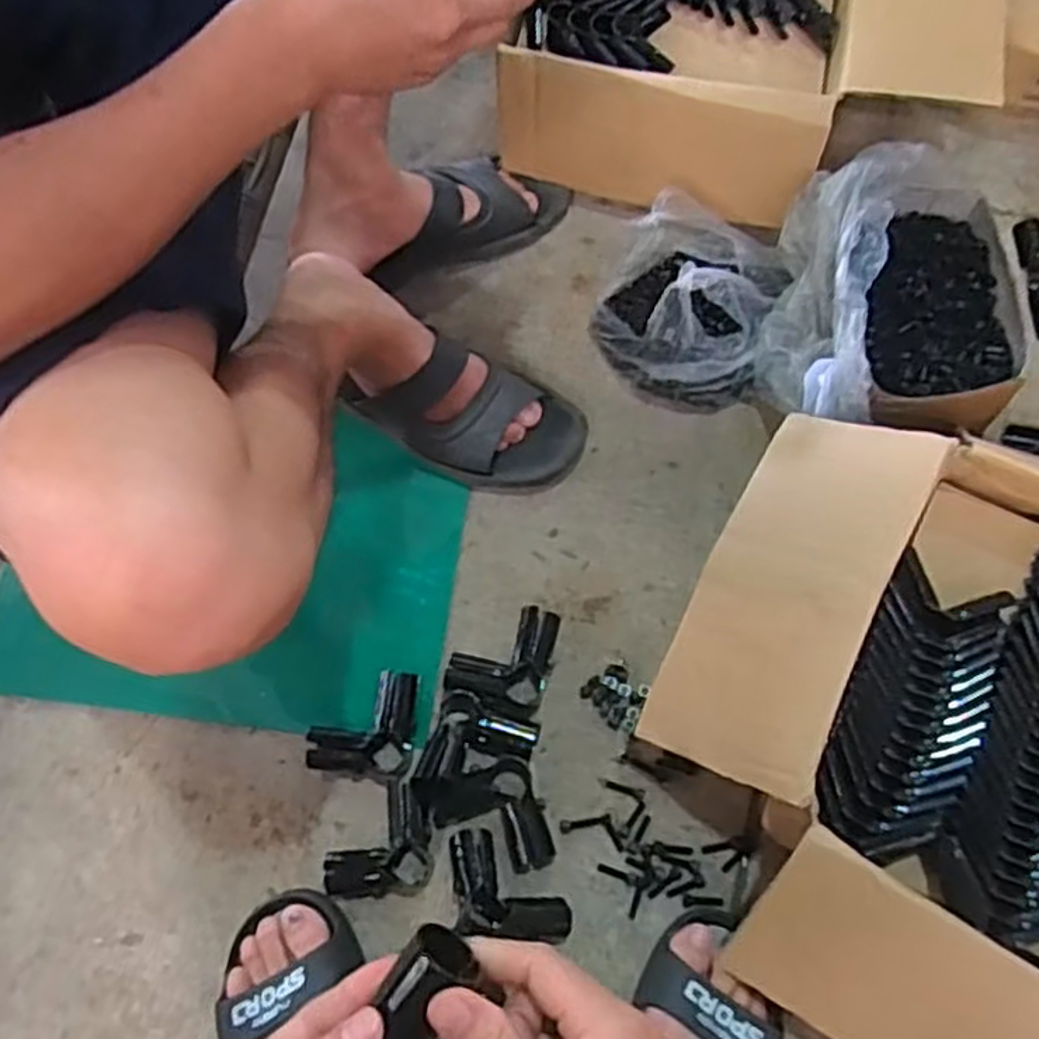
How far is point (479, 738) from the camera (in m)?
0.718
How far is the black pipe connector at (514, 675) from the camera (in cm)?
76.7
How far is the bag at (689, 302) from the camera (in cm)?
83.3
